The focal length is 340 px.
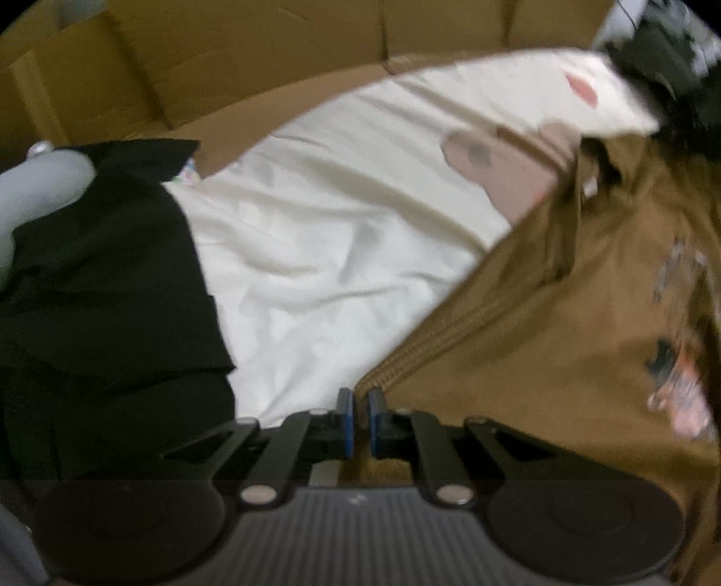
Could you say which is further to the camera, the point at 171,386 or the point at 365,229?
the point at 365,229

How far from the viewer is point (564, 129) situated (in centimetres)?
22.9

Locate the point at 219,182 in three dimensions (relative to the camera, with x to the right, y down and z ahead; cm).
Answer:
(-10.6, -10.4, 22.4)

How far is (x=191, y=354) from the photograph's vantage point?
15.8cm

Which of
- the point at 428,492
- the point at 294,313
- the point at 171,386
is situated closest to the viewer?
the point at 428,492

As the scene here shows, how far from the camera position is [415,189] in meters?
0.209

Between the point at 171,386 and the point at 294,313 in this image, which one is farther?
the point at 294,313

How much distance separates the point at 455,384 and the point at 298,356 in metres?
0.087

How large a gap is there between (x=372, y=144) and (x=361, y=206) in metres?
0.062

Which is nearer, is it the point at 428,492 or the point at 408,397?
the point at 428,492

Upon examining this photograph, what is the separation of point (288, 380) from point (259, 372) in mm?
18

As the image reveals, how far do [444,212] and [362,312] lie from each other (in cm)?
8.5

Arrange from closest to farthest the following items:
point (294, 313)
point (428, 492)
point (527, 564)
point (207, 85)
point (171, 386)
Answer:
point (527, 564)
point (428, 492)
point (171, 386)
point (294, 313)
point (207, 85)

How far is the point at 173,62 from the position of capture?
24.4 cm

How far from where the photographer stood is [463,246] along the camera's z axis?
0.198 meters

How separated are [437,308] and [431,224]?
0.057 metres

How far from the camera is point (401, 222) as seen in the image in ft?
0.667

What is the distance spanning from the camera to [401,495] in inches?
2.33

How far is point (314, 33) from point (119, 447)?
0.408m

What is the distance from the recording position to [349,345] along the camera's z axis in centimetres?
18.6

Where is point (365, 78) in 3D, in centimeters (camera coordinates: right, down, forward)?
(0.7, -27.1, 30.6)

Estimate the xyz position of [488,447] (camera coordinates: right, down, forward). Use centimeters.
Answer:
(3.2, 3.2, 7.5)

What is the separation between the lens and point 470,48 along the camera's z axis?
0.286 m
